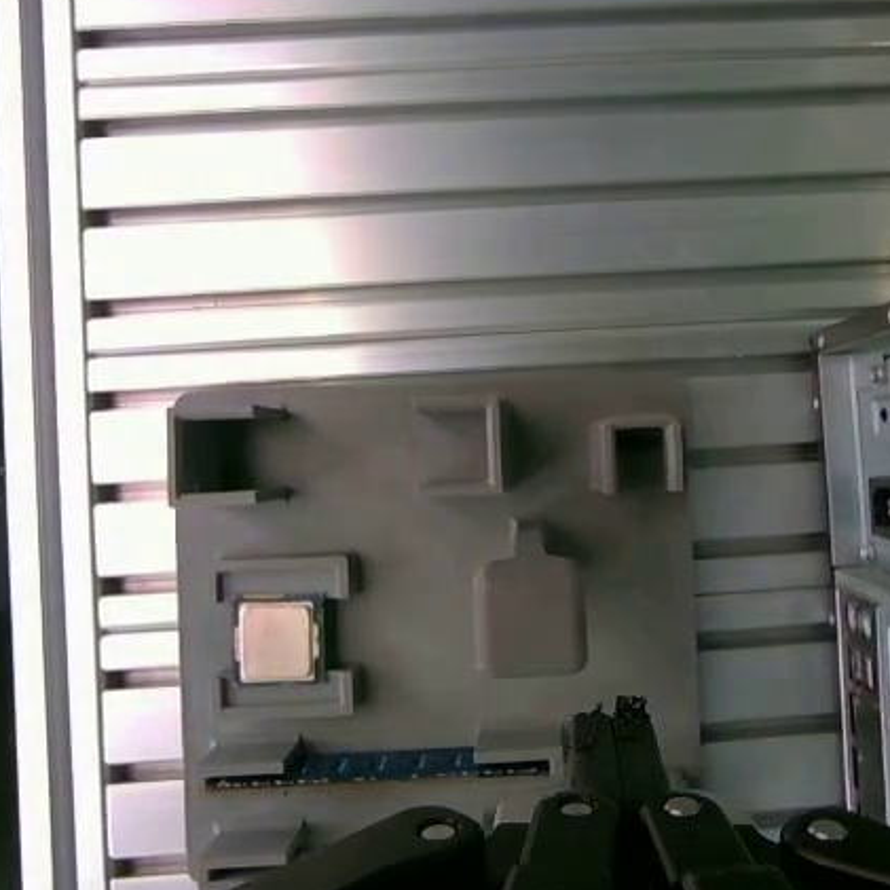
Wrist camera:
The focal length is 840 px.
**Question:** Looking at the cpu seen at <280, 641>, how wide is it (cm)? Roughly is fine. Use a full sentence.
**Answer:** A grasp on the cpu seen at <280, 641> requires a jaw opening of about 3 centimetres.

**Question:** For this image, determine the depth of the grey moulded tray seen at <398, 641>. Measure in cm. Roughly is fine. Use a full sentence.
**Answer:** The depth of the grey moulded tray seen at <398, 641> is 35 centimetres.

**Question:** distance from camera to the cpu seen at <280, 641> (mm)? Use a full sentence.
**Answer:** Along the camera's viewing axis, the cpu seen at <280, 641> is 338 millimetres out.

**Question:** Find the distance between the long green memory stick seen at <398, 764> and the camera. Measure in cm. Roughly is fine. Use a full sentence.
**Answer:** In this image, the depth of the long green memory stick seen at <398, 764> is roughly 34 centimetres.

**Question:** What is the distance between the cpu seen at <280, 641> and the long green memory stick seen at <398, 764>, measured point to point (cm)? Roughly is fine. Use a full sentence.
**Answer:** Measured point to point, the cpu seen at <280, 641> and the long green memory stick seen at <398, 764> are 7 centimetres apart.

